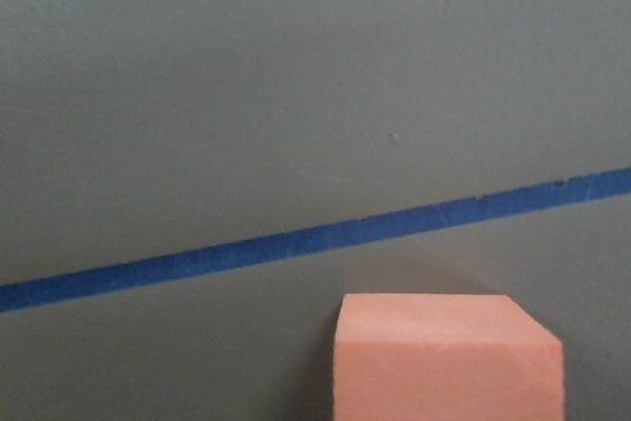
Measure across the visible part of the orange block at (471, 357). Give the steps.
True size ≈ 6.1 cm
Opposite edges: (334, 357), (562, 357)
Size in the image = 562 − 334 = 228 px
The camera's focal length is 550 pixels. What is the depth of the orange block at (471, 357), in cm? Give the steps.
Distance from the camera = focal length × true size ÷ size in the image = 550 × 6.1 ÷ 228 = 14.7 cm
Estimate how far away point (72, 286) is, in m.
0.205
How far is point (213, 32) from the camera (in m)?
0.214
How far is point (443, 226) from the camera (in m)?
0.210
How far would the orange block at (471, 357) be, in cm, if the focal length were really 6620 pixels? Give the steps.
Distance from the camera = focal length × true size ÷ size in the image = 6620 × 6.1 ÷ 228 = 177.1 cm
